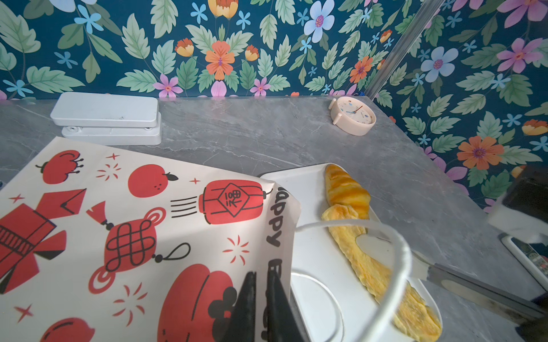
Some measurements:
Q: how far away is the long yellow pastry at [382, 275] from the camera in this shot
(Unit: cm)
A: 28
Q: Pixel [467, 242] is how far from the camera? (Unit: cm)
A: 41
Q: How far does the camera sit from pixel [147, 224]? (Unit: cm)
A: 19
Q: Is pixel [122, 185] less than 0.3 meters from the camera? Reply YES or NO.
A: YES
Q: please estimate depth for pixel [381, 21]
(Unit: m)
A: 0.56
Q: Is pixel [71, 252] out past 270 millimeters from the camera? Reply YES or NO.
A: NO
